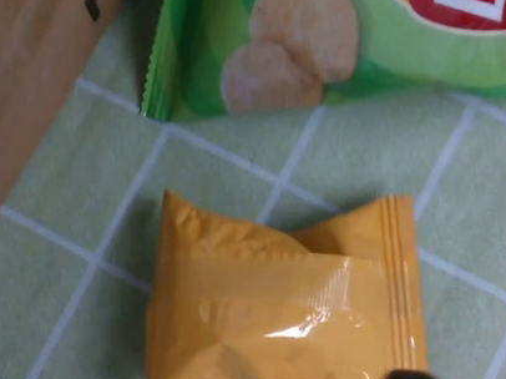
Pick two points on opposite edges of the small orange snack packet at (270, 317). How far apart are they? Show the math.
True span ≈ 8.0 cm
Edge pixels: (148, 314), (423, 321)
Apparent span = sqrt((423 - 148)^2 + (321 - 314)^2) = 275 px
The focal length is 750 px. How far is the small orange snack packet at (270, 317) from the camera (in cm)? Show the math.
Distance = focal length * true span / apparent span = 750 * 8.0 / 275 = 21.8 cm
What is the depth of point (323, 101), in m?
0.229
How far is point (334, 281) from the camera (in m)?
0.206
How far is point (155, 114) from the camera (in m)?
0.251
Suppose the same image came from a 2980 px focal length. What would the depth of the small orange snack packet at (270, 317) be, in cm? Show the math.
Distance = focal length * true span / apparent span = 2980 * 8.0 / 275 = 86.7 cm
